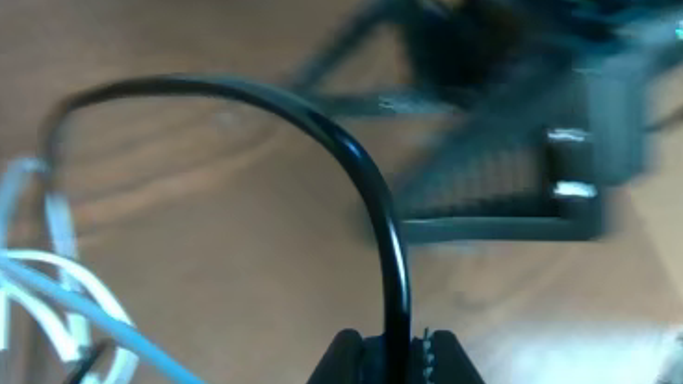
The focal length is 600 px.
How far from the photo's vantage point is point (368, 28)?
0.795 ft

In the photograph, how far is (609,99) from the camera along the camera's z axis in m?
0.16

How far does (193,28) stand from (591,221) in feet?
1.22

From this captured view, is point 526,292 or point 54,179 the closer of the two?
point 54,179

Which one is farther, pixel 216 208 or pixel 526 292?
pixel 526 292

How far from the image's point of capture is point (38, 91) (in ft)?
1.27

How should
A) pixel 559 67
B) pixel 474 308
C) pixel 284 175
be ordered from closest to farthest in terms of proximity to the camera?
pixel 559 67, pixel 284 175, pixel 474 308

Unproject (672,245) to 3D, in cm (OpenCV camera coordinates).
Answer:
(46.6, 7.6, 81.2)

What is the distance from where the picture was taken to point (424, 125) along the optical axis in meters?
0.60

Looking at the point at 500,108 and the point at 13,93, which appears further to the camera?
the point at 13,93

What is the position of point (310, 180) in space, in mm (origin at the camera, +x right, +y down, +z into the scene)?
(-24, -10, 495)

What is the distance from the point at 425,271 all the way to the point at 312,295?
12.4cm

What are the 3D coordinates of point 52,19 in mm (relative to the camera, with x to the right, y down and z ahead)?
(-188, -114, 405)

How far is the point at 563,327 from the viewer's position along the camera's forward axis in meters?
0.64

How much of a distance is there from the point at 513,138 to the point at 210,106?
331 mm

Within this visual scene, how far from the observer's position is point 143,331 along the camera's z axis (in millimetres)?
387

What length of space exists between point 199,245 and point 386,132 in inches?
8.54

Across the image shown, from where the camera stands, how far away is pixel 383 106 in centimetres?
26.1

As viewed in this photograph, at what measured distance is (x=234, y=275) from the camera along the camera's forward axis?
43.3 cm

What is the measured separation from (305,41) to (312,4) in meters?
0.04

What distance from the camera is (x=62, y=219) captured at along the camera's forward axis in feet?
1.23

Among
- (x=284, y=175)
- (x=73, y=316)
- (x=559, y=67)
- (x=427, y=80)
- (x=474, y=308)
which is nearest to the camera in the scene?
(x=559, y=67)
